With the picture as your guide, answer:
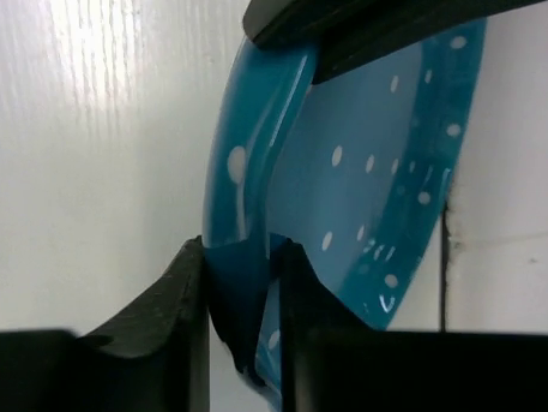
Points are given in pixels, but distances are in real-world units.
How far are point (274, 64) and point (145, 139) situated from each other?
0.474 feet

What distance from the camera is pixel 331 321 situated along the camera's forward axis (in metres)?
0.09

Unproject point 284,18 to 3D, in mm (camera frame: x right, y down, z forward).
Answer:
(2, -33, 83)

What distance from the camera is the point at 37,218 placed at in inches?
8.63

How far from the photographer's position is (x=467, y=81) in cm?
22.5

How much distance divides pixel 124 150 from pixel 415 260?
157 millimetres

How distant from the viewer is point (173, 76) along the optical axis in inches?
8.76

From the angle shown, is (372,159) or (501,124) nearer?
(372,159)

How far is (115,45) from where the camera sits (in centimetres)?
21.4

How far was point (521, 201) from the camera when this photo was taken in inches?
10.94

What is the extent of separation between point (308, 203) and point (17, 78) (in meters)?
0.14

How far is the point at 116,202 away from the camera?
0.743ft

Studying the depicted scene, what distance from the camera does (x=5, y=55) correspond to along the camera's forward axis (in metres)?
0.20

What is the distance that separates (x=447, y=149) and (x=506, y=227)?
76mm

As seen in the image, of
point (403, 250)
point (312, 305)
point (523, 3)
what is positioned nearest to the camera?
point (523, 3)

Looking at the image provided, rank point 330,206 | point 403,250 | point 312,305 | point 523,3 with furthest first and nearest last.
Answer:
1. point 403,250
2. point 330,206
3. point 312,305
4. point 523,3

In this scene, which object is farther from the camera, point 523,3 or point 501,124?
point 501,124

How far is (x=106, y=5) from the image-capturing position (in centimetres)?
21.0

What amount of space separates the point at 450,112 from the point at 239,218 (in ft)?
0.56

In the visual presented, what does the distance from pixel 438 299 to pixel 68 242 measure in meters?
0.21

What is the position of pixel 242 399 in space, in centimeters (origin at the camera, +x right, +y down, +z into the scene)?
(-1.7, 10.7, 26.0)

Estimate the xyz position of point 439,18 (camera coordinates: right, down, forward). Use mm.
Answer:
(26, -30, 74)

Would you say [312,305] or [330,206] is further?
[330,206]
